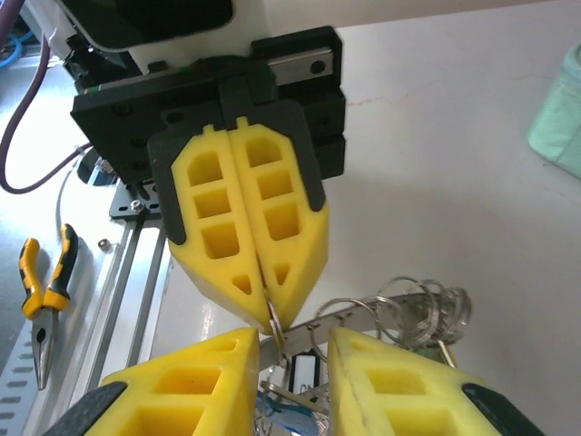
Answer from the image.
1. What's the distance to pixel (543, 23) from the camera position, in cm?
Pixel (543, 23) sits about 50.0 cm away.
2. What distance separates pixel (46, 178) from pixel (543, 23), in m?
That's roughly 0.695 m.
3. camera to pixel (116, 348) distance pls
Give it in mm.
296 mm or so.
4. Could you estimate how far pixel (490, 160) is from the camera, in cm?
Estimated at 36.6 cm.
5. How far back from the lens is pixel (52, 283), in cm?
The depth is 31.7 cm.
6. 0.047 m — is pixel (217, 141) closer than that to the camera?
no
